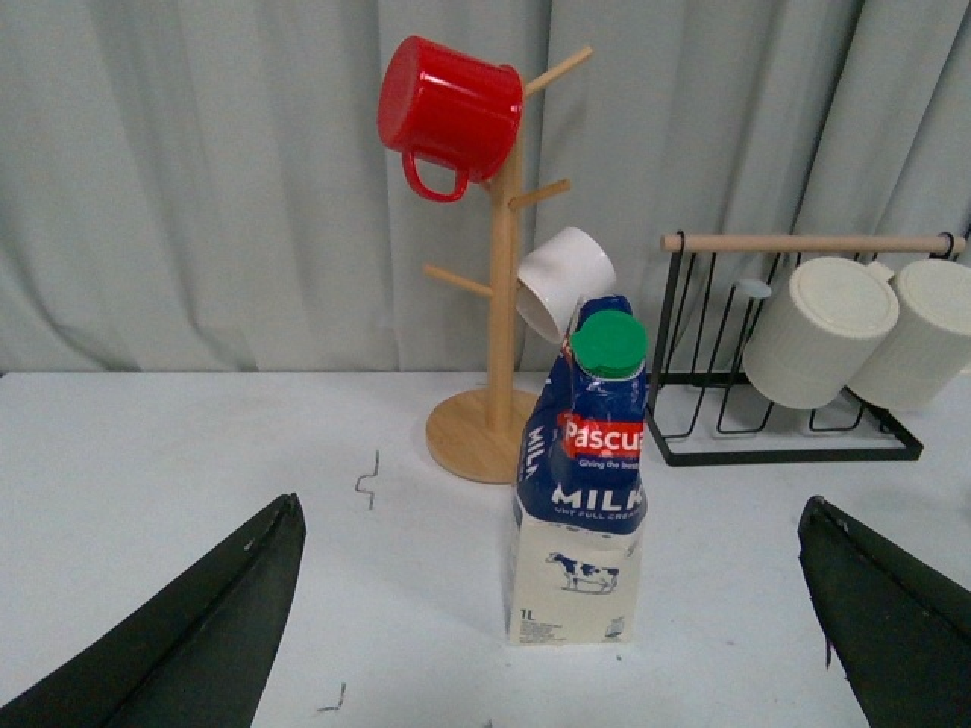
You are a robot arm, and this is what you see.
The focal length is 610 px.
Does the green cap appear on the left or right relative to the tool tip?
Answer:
Right.
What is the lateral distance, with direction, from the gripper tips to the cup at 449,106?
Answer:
2.9 centimetres to the left.
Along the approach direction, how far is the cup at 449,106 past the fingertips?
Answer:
30.2 centimetres.
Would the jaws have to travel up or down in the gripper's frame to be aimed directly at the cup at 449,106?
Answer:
Up.
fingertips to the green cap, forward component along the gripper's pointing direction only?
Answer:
15.5 centimetres.
